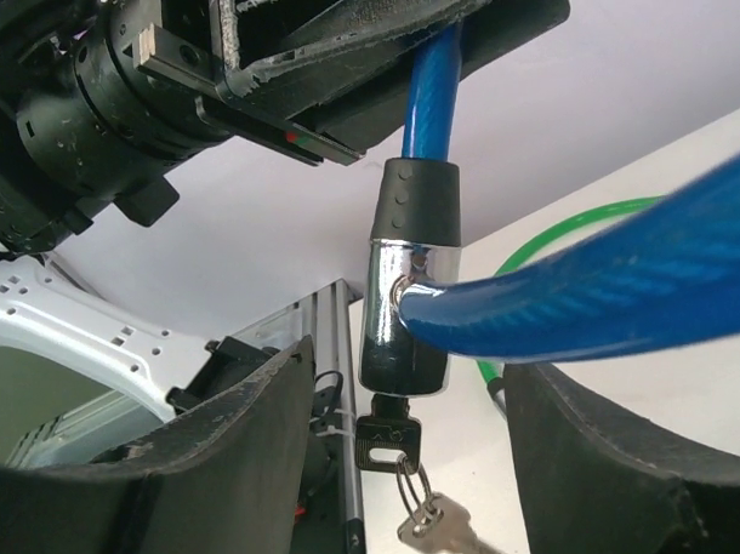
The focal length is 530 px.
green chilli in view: False.
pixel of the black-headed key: 388,439
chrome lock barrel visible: True.
